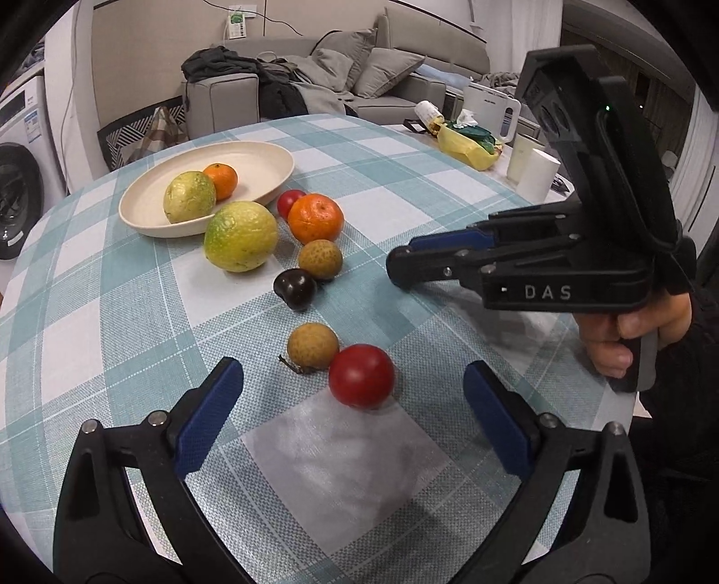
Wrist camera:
Q: The grey sofa at column 382, row 112 closer than the red tomato at column 362, row 375? True or false?
A: False.
Q: What's the z-distance of pixel column 170, row 387 from the camera? Use centimetres. Spell it out.
A: Twelve centimetres.
Q: what is distance of pixel column 314, row 75 to the camera
Use centimetres. Spell it out.
A: One hundred one centimetres.
Q: What's the distance from my viewpoint to pixel column 326, row 79? Use centimetres. Spell it out.
A: One hundred four centimetres.
Q: Depth estimate for pixel column 236, row 93, please. Use centimetres. Spell it out.
A: Seventy-two centimetres.
Q: Which one is farther, camera-wise: pixel column 401, row 66 or pixel column 437, row 74?
A: Pixel column 437, row 74.
